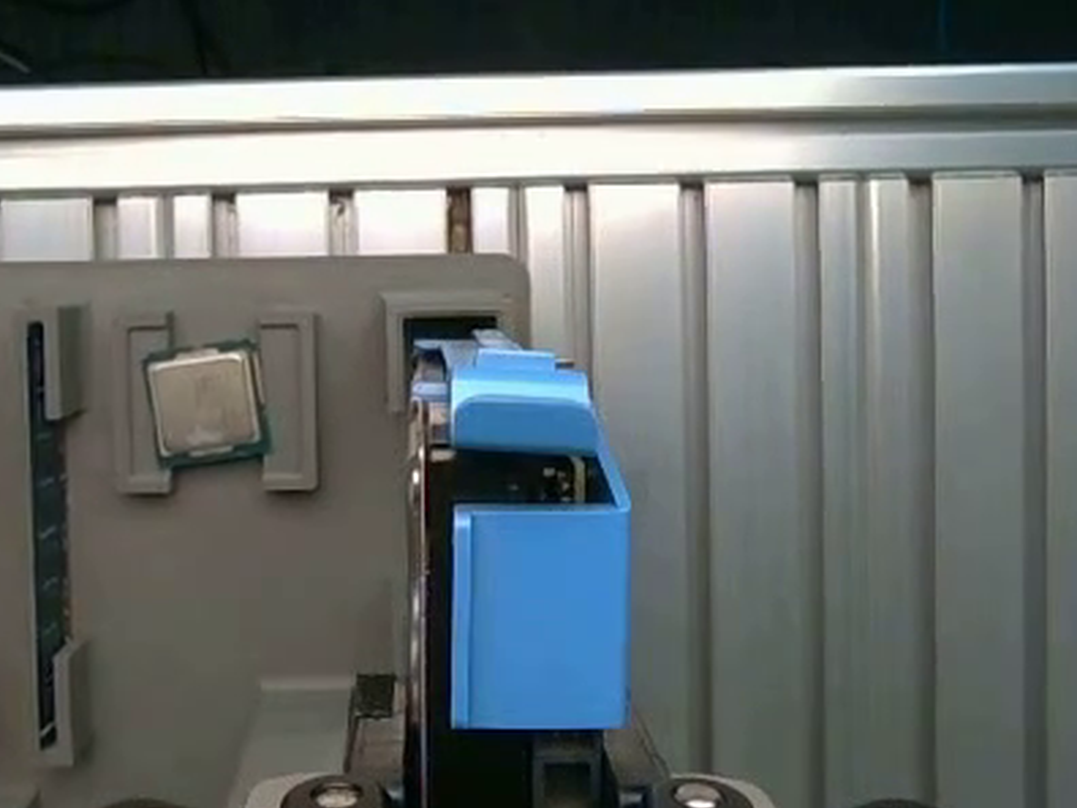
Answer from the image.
Does the processor chip at (208, 409) measure less than 5 centimeters from side to side?
A: Yes
B: No
=> A: Yes
Let me know the depth of the processor chip at (208, 409).
A: 157.4 centimeters
B: 16.2 centimeters
C: 34.5 centimeters
D: 73.7 centimeters
=> C: 34.5 centimeters
